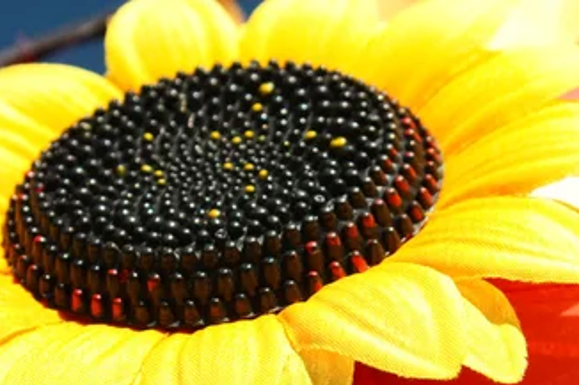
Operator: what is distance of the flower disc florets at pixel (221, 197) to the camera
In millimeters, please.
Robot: It's roughly 301 millimeters from the lens.
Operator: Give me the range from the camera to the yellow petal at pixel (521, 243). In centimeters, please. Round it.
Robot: Estimated at 28 centimeters.
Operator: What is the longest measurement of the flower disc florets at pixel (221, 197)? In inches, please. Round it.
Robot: It's 3 inches long.
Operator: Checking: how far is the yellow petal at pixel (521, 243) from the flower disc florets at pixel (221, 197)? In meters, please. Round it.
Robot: 0.05 meters or so.
